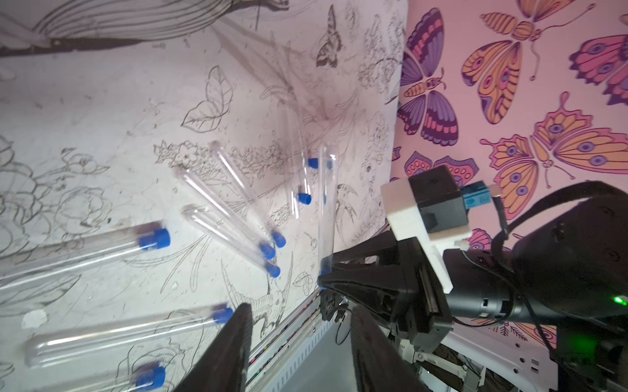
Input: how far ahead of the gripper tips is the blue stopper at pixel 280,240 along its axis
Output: around 18.8cm
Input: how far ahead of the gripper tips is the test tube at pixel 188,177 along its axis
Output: around 13.1cm
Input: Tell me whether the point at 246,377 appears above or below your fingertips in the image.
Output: below
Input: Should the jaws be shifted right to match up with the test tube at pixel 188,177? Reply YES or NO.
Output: NO
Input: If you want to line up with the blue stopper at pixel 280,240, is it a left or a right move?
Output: left
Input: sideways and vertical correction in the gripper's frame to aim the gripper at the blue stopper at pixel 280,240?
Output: left: 3.3cm, down: 11.1cm
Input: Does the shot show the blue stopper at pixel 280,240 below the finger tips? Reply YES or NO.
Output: NO
